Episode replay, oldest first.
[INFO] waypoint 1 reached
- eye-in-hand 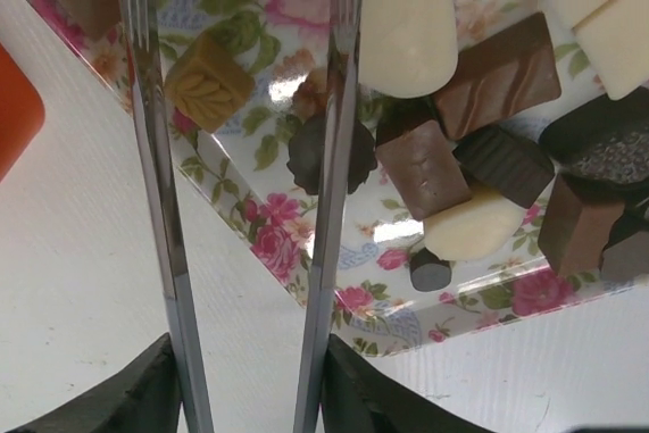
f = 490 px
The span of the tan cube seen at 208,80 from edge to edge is 0.9 in.
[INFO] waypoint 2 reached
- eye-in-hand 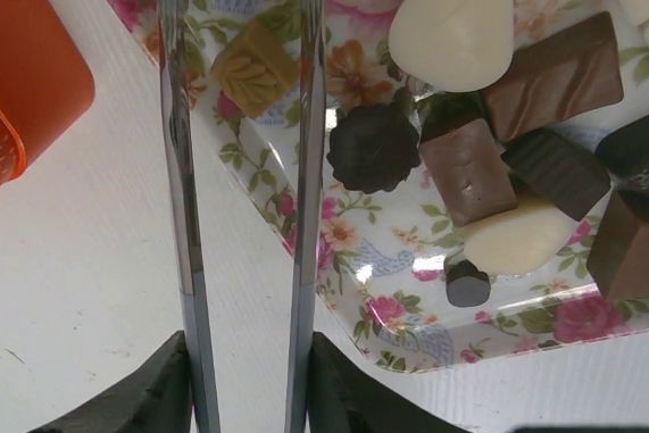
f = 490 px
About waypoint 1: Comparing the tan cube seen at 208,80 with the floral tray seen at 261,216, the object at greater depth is the floral tray.
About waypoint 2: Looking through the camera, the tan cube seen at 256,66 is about 5.8 in away.
